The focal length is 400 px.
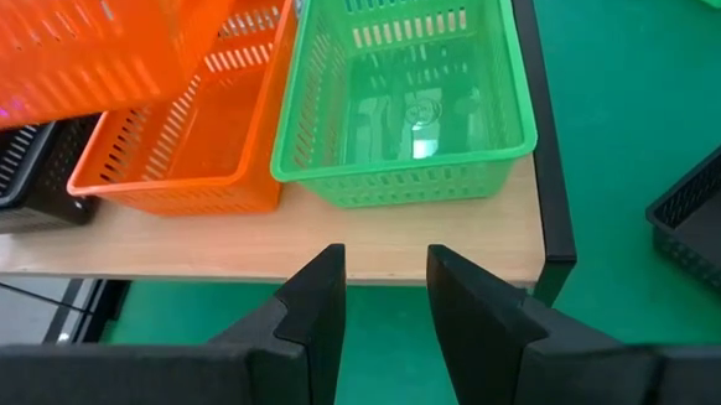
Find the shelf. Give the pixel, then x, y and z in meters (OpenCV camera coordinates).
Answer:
[310, 229], at (-0.029, 0.016, 0.231)

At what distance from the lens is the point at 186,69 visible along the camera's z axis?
0.546 feet

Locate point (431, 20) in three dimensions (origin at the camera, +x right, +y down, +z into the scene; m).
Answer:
(0.047, -0.120, 0.263)

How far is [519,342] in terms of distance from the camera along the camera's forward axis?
59 mm

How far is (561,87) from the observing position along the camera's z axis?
408 millimetres

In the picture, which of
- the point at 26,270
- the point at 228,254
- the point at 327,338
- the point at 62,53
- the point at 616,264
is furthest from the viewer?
the point at 616,264

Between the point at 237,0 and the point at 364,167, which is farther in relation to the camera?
the point at 237,0

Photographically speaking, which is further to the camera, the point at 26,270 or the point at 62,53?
the point at 26,270

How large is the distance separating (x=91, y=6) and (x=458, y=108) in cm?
18.9

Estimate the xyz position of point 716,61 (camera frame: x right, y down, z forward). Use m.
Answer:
(0.331, -0.131, 0.377)

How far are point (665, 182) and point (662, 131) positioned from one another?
53mm

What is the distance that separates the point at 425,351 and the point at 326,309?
10.78 inches

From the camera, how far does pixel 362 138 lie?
0.254 meters

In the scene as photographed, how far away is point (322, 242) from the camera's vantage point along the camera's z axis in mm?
225

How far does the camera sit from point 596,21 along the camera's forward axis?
0.437 meters

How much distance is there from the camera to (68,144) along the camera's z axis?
0.828 feet

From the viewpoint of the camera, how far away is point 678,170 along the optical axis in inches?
13.25

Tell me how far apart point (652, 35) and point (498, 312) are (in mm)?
477
